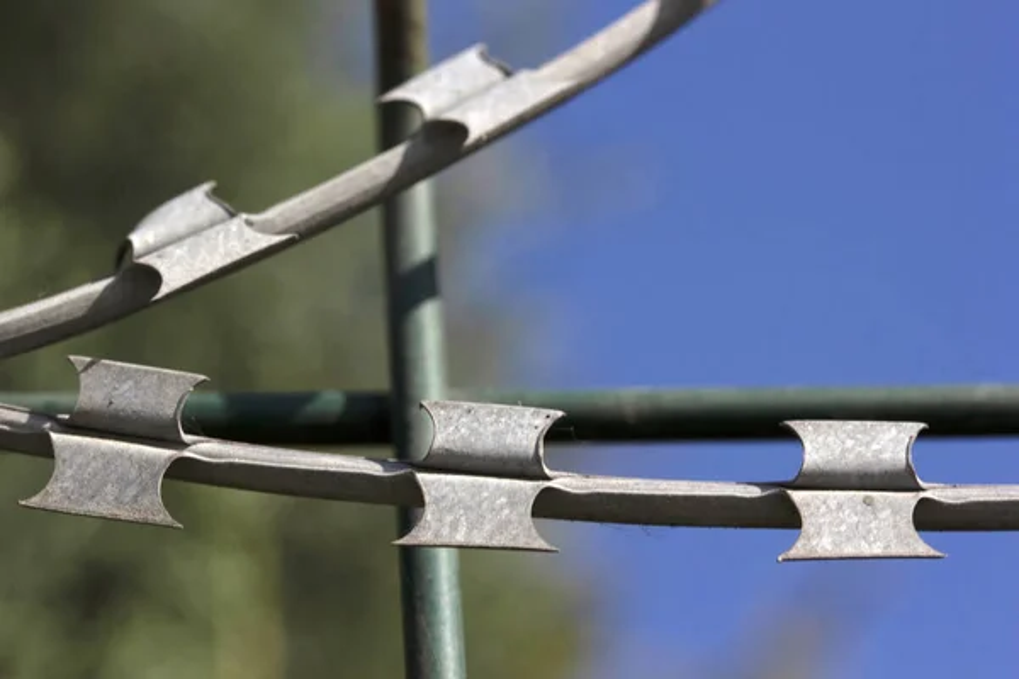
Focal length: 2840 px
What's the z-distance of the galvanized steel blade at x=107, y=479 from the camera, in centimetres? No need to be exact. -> Looks like 21 centimetres.
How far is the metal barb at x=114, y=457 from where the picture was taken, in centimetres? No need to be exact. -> Roughly 21 centimetres from the viewpoint.
